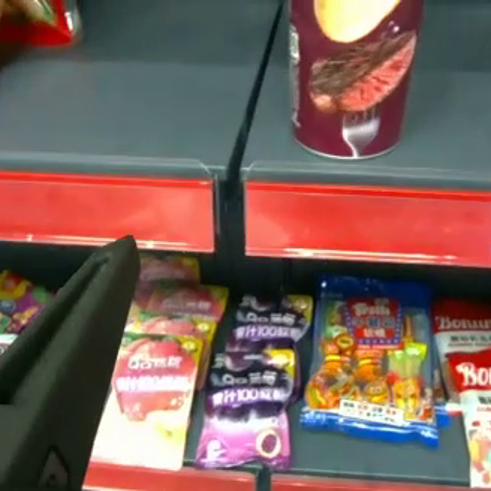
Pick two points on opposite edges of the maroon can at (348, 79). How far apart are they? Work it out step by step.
True size ≈ 6.1 cm
Opposite edges: (291, 79), (409, 79)
Size in pixels = 409 − 291 = 118 px
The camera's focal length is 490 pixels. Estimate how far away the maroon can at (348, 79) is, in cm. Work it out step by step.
Depth = focal length × true size / size in pixels = 490 × 6.1 / 118 = 25.3 cm
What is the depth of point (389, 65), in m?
0.237
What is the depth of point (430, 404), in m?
0.582
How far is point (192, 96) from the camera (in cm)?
32.5
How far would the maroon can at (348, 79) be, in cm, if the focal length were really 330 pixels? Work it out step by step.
Depth = focal length × true size / size in pixels = 330 × 6.1 / 118 = 17.1 cm
